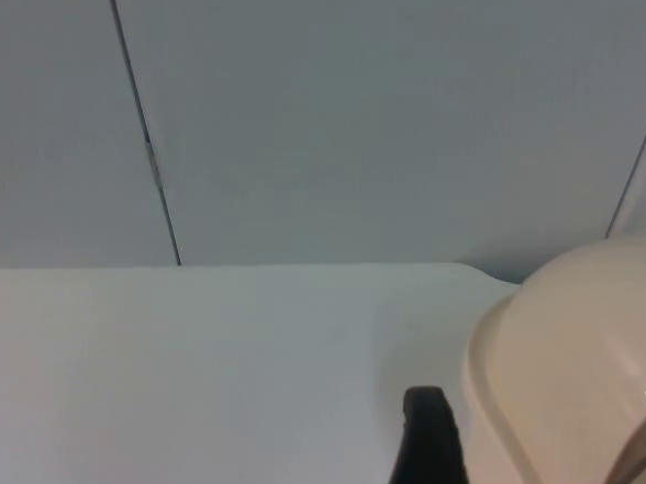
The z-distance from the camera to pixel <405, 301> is 60.6 cm.
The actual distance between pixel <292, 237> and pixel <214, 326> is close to 10.5 cm.
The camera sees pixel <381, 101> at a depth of 50.7 cm.
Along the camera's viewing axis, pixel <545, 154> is 54.8 cm out.
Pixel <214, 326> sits 58.6 cm from the camera.
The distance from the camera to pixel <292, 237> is 61.1 cm.
